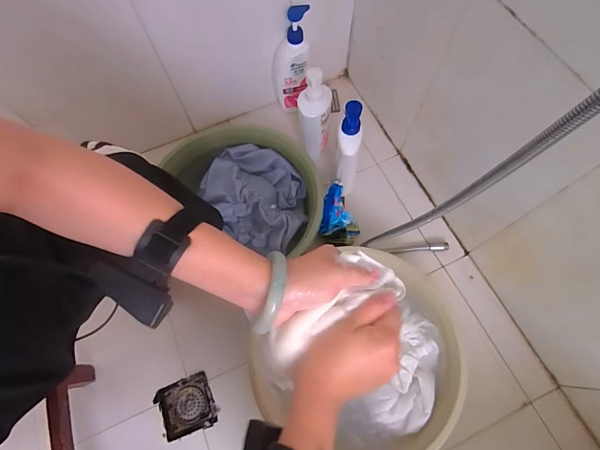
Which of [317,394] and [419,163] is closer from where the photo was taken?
[317,394]

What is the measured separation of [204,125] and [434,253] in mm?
662

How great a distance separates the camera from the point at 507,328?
697 millimetres

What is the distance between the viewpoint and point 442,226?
80.1 centimetres

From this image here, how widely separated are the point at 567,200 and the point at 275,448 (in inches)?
19.97

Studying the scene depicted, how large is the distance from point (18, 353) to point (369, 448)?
0.505 metres

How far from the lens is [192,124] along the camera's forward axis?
87.4cm

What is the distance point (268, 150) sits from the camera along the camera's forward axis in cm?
76.3

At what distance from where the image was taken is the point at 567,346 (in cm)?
60.0

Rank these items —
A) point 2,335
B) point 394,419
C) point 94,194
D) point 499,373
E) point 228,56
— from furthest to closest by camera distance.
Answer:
point 228,56 > point 499,373 > point 394,419 > point 2,335 > point 94,194

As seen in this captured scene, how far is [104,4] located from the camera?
566 millimetres

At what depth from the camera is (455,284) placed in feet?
2.459

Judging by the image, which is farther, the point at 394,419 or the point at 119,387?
the point at 119,387

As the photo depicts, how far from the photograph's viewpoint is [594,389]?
1.913 ft

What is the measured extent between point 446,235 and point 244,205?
0.476 m

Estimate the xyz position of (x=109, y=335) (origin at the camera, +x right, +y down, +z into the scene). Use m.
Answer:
(-0.400, 0.232, 0.707)

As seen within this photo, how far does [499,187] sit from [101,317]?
811 mm

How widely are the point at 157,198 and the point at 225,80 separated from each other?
0.616 m

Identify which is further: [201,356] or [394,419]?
[201,356]

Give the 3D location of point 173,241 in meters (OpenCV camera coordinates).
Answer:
(-0.106, 0.014, 0.281)

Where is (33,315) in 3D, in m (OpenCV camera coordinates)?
(-0.279, 0.095, 0.352)

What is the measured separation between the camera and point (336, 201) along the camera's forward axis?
736mm

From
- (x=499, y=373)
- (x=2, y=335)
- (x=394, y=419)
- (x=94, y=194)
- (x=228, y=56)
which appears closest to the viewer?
(x=94, y=194)
